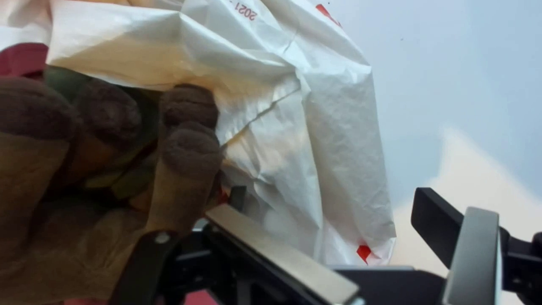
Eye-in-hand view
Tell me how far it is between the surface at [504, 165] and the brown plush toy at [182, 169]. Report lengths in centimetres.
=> Approximately 23.0 cm
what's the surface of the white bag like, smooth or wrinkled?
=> wrinkled and creased
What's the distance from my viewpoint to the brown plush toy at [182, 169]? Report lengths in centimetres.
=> Approximately 13.0 cm
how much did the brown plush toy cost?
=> can't tell the price of the plush toy from a photo.
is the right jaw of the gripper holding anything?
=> no, it's not touching anything
